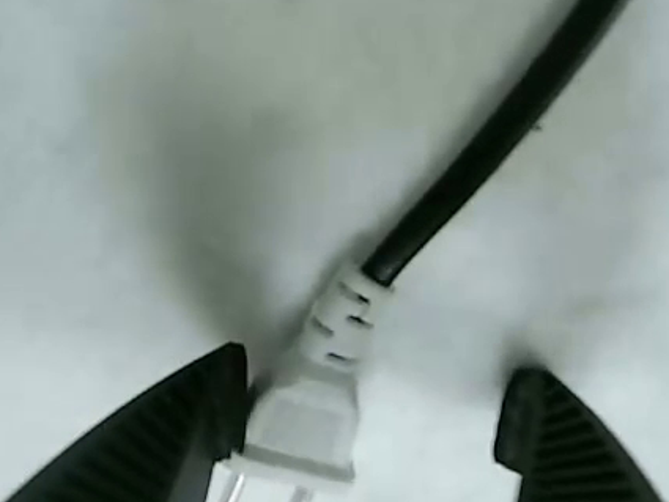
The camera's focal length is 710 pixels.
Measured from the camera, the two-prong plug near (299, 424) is 13.3 cm away.
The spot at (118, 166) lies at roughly 11.9 cm from the camera.
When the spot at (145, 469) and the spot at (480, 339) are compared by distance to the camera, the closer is the spot at (145, 469).
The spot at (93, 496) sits 9.2 cm from the camera.
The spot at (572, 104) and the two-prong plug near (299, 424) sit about 7.1 cm from each other.
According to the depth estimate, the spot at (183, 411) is 11.0 cm from the camera.
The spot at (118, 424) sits 10.5 cm from the camera.
